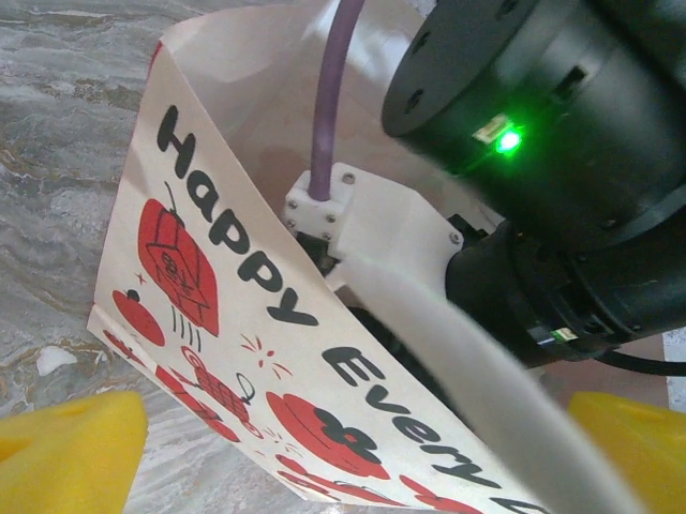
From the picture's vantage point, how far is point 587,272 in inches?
5.05

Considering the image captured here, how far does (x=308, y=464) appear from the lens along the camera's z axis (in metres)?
0.221

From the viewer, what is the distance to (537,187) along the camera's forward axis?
0.101 metres

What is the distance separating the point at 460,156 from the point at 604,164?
0.032 metres

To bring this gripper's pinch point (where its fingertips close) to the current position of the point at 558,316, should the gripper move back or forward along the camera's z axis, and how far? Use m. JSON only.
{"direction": "forward", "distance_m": 0.044}

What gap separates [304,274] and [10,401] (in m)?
0.253

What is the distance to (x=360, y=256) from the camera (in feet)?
0.511

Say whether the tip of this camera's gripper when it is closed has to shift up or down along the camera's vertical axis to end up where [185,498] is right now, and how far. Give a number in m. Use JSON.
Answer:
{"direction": "down", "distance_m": 0.130}

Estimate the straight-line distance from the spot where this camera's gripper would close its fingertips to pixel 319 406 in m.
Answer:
0.078

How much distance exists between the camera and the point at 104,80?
1.256 ft

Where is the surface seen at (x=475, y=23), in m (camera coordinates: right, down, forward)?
(0.029, -0.054, 0.095)

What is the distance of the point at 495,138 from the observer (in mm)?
94

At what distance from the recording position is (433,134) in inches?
3.86

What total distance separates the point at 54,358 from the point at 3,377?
27mm

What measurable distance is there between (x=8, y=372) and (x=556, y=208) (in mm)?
320

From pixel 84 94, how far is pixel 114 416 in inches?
15.06

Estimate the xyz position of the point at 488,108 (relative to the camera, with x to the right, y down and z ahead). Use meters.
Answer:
(0.030, -0.032, 0.089)

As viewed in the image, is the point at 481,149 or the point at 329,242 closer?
the point at 481,149

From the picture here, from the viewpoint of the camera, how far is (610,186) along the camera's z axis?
9.7cm

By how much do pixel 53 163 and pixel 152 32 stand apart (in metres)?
0.198

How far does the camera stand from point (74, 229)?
12.48 inches

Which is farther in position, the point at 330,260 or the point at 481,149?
the point at 330,260

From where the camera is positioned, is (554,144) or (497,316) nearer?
(554,144)

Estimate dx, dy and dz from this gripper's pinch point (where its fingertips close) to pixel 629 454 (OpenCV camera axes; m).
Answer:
(0.048, -0.001, -0.020)

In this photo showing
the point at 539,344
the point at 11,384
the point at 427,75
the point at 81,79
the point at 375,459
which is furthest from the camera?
the point at 81,79

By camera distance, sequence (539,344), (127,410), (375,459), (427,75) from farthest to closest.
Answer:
1. (375,459)
2. (539,344)
3. (427,75)
4. (127,410)

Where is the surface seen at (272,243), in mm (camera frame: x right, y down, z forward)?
(-21, -4, 118)
